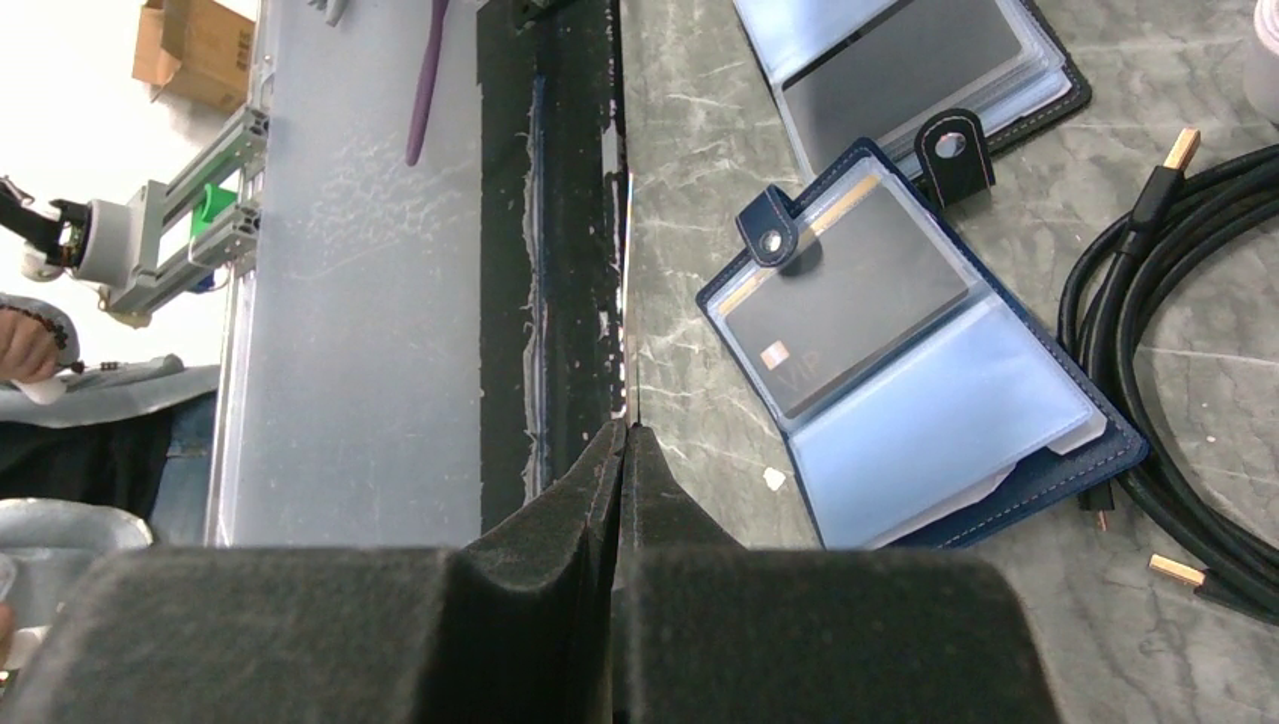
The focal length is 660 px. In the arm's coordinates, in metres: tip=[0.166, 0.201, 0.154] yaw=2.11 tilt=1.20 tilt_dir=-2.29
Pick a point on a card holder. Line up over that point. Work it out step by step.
Card holder: pixel (925, 436)
Spot straight below the gripper: (840, 466)
Offset right in the picture ≈ 0.032 m
Offset up in the picture ≈ 0.009 m
Picture right, in the arm's axes = (cos(yaw), sin(yaw)) = (cos(2.11), sin(2.11)) = (-0.513, 0.858)
Picture up, in the arm's axes = (-sin(yaw), cos(yaw)) = (-0.858, -0.513)
Move = offset right * picture right + offset up * picture up = 0.032 * (-0.513, 0.858) + 0.009 * (-0.858, -0.513) = (-0.024, 0.023) m
Goal = tip + move = (0.166, 0.201) + (-0.024, 0.023) = (0.142, 0.224) m
Distance to move = sqrt((-0.024)^2 + 0.023^2) = 0.033 m
Lined up already (within 0.02 m)? 0.033 >= 0.02, so no
